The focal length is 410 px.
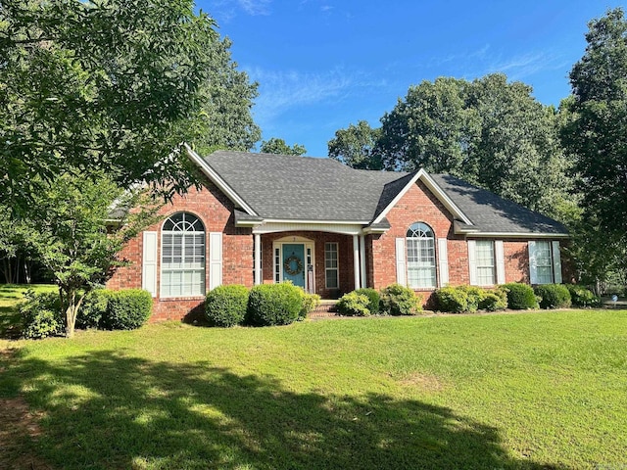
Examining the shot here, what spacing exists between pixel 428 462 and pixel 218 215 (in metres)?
10.6

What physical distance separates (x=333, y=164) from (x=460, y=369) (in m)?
14.7

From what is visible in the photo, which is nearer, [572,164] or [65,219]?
[65,219]

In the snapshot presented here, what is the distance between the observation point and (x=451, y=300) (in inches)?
600

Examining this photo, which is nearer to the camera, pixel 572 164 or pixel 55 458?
pixel 55 458

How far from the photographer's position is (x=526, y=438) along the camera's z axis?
4.54 metres

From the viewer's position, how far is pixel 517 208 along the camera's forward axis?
20.4 m

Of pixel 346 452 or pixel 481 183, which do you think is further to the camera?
pixel 481 183

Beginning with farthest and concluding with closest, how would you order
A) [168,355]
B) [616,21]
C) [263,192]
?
[616,21]
[263,192]
[168,355]

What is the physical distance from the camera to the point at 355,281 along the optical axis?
16.0 meters

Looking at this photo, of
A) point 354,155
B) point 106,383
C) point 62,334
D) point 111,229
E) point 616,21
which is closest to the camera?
point 106,383

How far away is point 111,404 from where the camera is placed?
5414mm

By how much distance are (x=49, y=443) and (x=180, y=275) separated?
8771mm

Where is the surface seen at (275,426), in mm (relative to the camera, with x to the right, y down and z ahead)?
(-444, 2256, 4824)

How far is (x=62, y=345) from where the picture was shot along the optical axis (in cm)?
910

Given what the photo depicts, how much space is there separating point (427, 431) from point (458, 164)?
3343cm

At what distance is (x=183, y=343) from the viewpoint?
962 centimetres

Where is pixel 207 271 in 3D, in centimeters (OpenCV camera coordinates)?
(-339, 117, 1305)

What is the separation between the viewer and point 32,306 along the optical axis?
10.2 meters

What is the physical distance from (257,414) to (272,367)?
7.57 feet

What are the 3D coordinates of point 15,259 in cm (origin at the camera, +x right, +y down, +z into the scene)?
(-1775, 149, 2438)

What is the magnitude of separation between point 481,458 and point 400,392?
6.76 ft

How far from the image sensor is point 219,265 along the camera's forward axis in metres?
13.2
